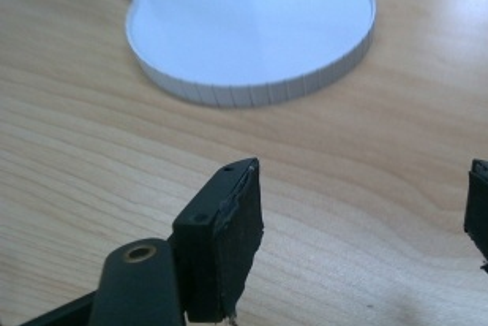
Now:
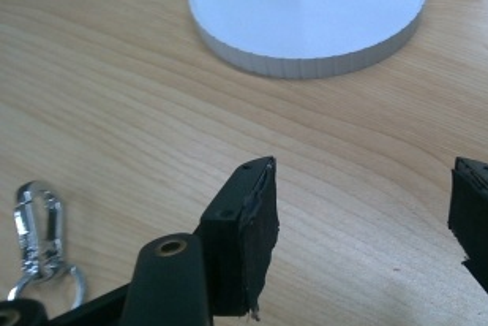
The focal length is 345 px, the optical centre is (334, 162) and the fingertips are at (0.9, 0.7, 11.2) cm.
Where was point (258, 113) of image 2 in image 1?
[208, 146]
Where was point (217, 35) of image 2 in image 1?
[157, 66]
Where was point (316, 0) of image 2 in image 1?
[267, 24]
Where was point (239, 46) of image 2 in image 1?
[182, 76]
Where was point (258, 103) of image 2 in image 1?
[208, 136]
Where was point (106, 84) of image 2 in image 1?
[33, 128]
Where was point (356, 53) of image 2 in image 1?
[309, 73]
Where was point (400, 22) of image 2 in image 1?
[352, 41]
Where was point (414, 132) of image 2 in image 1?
[376, 152]
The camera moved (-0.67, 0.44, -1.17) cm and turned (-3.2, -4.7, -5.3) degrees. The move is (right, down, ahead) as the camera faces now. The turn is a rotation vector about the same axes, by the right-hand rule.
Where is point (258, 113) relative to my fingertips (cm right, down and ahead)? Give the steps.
In image 1: (208, 146)
Lens distortion: small
Without the rotation = (208, 146) rotated by (3.2, 4.7, 5.3) degrees = (241, 117)
Shift in x = 241 - 258 = -17 px
Pixels from centre = 241 - 334 = -93 px
Depth = (focal length * move right - pixels from centre * move ahead) / shift = (345 * (-0.67) - (-93) * (-1.17)) / (-17) = (-231.15 - 108.81) / (-17) = -339.96 / (-17) = 20.0 cm
Right of the camera = (x - centre x) * depth / focal length = (258 - 334) * 20.0 / 345 = -4.4 cm
Down from the camera = (y - centre y) * depth / focal length = (113 - 162) * 20.0 / 345 = -2.8 cm
Offset = (right, down, depth) - fingertips = (-4.4, -2.8, 20.0) - (0.9, 0.7, 11.2) = (-5.3, -3.5, 8.8) cm
Between the fingers? no
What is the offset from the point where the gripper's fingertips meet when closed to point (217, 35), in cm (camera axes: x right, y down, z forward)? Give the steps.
In image 1: (157, 66)
Lens distortion: small
Without the rotation = (157, 66) rotated by (3.2, 4.7, 5.3) degrees = (199, 34)
Shift in x = 199 - 217 = -18 px
Pixels from centre = 199 - 334 = -135 px
Depth = (focal length * move right - pixels from centre * move ahead) / shift = (345 * (-0.67) - (-135) * (-1.17)) / (-18) = (-231.15 - 157.95) / (-18) = -389.1 / (-18) = 21.6 cm
Right of the camera = (x - centre x) * depth / focal length = (217 - 334) * 21.6 / 345 = -7.3 cm
Down from the camera = (y - centre y) * depth / focal length = (35 - 162) * 21.6 / 345 = -8.0 cm
Offset = (right, down, depth) - fingertips = (-7.3, -8.0, 21.6) - (0.9, 0.7, 11.2) = (-8.2, -8.7, 10.4) cm
Between the fingers? no
